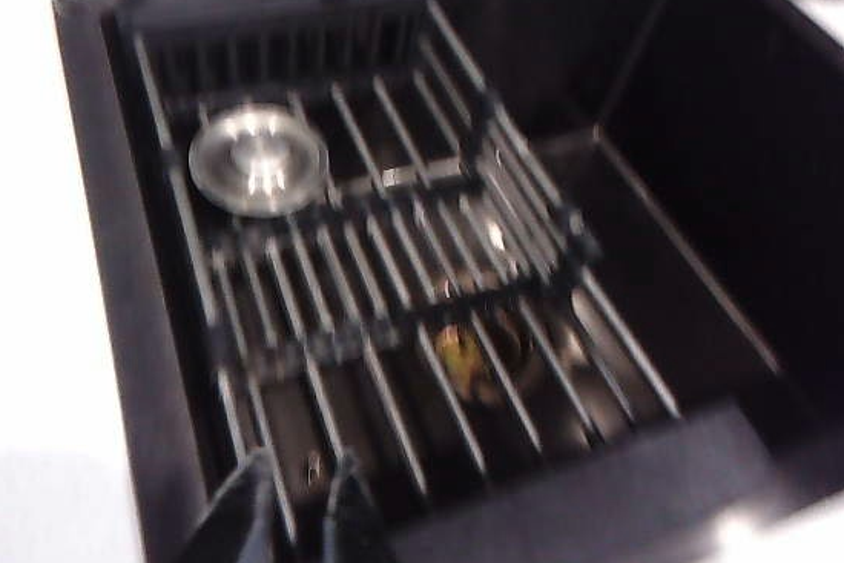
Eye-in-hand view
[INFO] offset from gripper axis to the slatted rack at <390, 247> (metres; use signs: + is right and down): [0.018, 0.151]
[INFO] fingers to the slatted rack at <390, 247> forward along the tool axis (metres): 0.293
